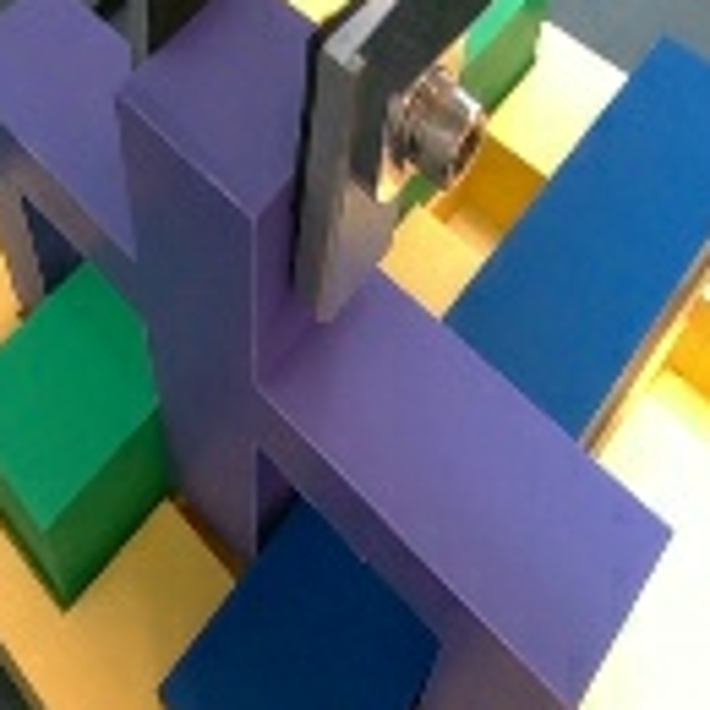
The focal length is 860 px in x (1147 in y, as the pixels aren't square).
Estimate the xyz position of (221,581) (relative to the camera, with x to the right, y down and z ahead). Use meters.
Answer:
(-0.032, 0.041, 0.203)

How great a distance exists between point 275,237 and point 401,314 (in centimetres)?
3.7

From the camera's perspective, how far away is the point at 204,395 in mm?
167

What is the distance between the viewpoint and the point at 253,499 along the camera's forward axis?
17.8 cm

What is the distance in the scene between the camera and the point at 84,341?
0.19m

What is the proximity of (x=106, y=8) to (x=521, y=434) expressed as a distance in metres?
0.29

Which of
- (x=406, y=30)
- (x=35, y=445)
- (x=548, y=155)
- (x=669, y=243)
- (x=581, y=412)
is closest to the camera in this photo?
(x=406, y=30)

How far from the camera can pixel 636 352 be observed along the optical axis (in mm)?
210

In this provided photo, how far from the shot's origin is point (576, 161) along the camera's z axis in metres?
0.23

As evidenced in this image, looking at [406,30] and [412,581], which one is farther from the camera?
[412,581]

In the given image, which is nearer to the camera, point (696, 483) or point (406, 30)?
point (406, 30)

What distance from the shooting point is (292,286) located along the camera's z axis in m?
0.14

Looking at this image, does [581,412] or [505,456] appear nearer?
[505,456]

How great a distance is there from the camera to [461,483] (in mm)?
146

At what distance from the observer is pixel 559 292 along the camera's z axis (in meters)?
0.21

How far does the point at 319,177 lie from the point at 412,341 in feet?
0.14

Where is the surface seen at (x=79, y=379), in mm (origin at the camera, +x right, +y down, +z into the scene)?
(-62, 4, 187)

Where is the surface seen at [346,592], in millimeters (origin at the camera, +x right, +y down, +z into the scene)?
(-2, 36, 174)

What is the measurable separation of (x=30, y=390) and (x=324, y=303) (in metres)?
0.08

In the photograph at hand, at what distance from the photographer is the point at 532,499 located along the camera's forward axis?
14.6cm

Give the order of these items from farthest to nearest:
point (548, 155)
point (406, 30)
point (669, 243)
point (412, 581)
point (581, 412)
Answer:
point (548, 155)
point (669, 243)
point (581, 412)
point (412, 581)
point (406, 30)

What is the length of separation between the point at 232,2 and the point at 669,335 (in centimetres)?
16.1

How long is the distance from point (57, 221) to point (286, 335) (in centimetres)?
6.2
